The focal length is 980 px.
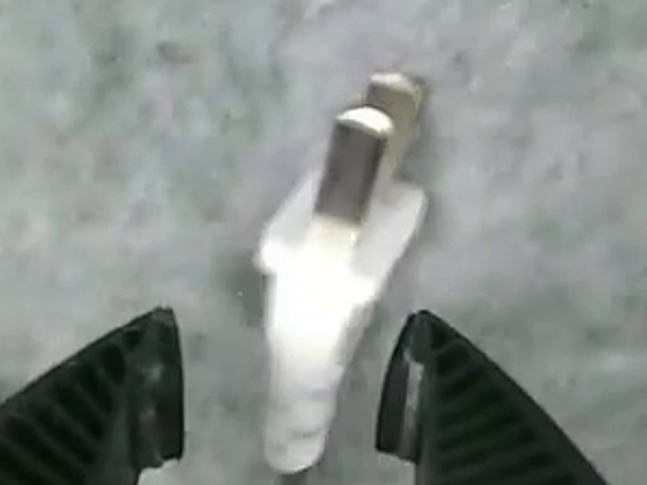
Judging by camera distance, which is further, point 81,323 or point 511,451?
point 81,323

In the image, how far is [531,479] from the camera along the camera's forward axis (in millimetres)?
101

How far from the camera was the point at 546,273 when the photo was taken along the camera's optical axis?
5.78 inches

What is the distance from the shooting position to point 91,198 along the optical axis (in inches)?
5.21

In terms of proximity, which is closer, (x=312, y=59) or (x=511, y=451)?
(x=511, y=451)

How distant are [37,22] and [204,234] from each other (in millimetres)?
37

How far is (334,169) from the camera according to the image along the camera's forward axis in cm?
12.7

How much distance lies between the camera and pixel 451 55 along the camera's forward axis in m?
0.129

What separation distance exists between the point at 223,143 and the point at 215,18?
0.017 metres

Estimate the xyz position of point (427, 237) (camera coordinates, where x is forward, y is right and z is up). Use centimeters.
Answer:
(14.1, 1.5, 0.1)

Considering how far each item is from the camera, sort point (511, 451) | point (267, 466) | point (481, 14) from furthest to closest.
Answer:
point (267, 466) > point (481, 14) > point (511, 451)

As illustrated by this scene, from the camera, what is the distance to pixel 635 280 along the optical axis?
14.9 centimetres

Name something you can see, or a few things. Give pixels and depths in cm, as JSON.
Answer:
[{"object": "two-prong plug", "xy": [334, 265], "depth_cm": 13.0}]

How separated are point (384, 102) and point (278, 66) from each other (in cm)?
1.5

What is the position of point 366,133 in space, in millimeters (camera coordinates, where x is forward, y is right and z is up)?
(124, 5, 14)

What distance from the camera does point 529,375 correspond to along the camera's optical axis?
155 millimetres

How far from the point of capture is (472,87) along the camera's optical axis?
131 mm
